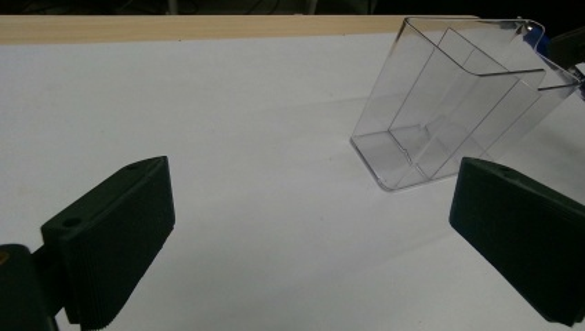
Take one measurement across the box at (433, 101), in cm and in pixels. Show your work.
Real size ≈ 16.4 cm
Edge pixels: (363, 159), (533, 21)
Apparent size = √((533 - 363)² + (159 - 21)²) = 219 px
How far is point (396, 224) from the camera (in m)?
0.206
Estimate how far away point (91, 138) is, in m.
0.205
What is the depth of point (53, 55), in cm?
25.2
